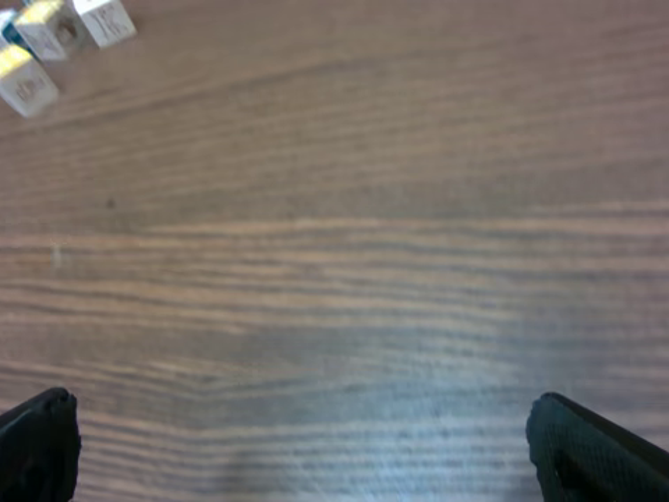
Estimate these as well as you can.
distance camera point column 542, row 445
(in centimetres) About 9.3 centimetres
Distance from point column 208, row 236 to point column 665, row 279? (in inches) About 7.1 inches
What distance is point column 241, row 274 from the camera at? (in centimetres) About 19.2 centimetres
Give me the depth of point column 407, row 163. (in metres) About 0.212 metres
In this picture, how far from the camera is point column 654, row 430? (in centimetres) About 13.6 centimetres
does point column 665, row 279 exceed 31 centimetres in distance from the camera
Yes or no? No
